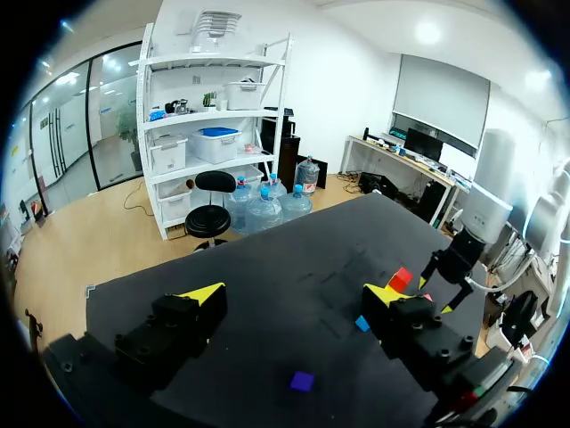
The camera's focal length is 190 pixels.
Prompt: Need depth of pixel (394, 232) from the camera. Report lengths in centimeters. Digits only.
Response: 59.9

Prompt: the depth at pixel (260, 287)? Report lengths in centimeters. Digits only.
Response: 36.6

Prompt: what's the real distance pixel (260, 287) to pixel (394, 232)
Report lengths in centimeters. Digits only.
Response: 49.5

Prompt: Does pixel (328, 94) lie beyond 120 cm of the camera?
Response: Yes

